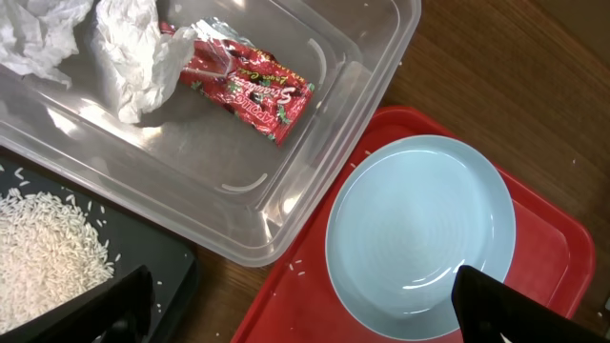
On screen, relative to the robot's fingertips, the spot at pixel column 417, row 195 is higher.
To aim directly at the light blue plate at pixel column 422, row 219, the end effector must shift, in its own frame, down.
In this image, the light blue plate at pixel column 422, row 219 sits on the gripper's right.
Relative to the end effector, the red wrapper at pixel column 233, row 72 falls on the left.
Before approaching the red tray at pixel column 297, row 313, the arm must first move 0.007 metres to the left and 0.164 metres down.
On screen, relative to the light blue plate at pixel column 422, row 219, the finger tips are lower.
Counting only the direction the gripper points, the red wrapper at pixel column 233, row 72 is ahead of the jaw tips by 0.172 metres.
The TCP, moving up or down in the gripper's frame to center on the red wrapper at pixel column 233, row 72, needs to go 0.037 metres up.
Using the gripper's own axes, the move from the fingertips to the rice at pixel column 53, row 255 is 0.196 metres to the left, 0.091 metres down and 0.114 metres forward.
